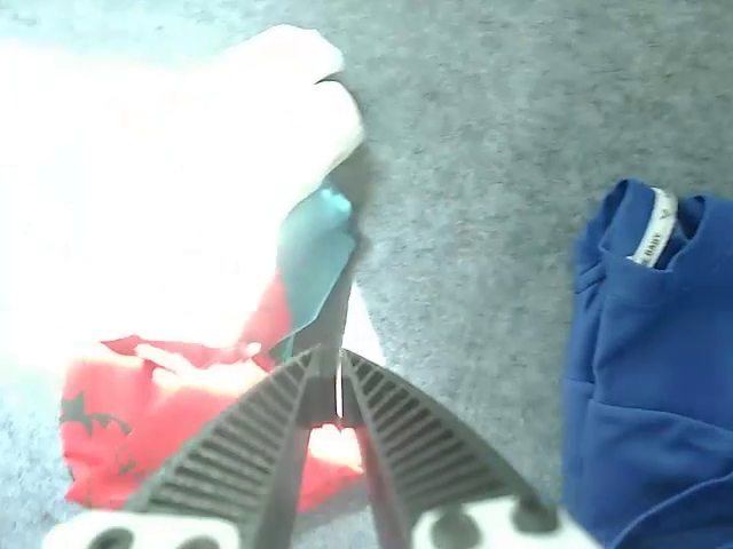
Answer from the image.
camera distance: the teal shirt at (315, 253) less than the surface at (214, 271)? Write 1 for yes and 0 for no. 0
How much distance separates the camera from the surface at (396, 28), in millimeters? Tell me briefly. The depth of the surface at (396, 28) is 319mm.
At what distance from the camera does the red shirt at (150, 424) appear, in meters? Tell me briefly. The red shirt at (150, 424) sits 0.243m from the camera.
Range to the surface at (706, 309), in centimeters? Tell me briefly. Measured from the camera, the surface at (706, 309) is 26.7cm away.
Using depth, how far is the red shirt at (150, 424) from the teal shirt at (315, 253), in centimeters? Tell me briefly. Between the red shirt at (150, 424) and the teal shirt at (315, 253), the distance is 11.8cm.
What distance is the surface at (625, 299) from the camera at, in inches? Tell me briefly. The estimated depth of the surface at (625, 299) from the camera is 10.4in.
